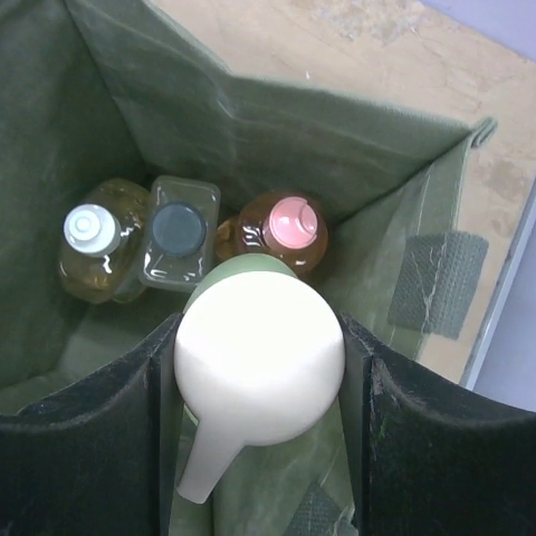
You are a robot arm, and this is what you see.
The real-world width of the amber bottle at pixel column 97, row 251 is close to 5 cm.
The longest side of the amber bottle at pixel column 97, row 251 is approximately 9 cm.
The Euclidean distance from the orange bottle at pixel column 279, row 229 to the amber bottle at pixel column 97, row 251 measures 11 cm.
